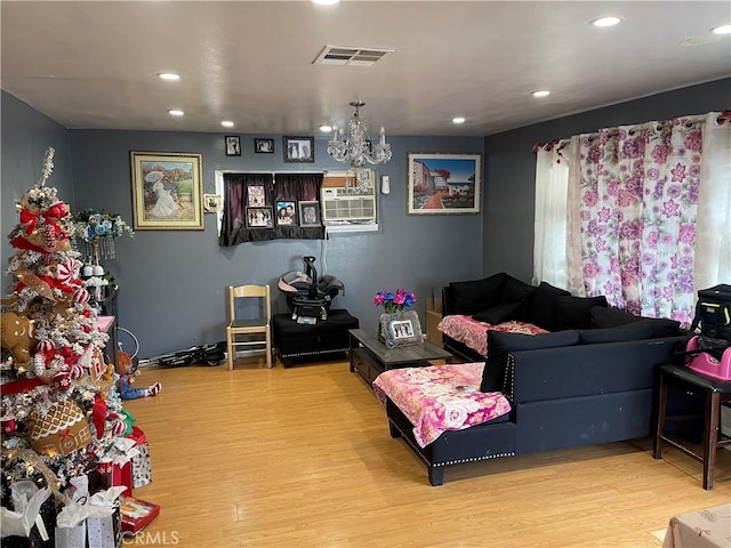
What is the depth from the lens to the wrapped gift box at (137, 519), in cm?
285.2
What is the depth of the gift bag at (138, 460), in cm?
327.3
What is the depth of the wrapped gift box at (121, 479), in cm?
306.6
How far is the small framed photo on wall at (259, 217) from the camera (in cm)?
608.2
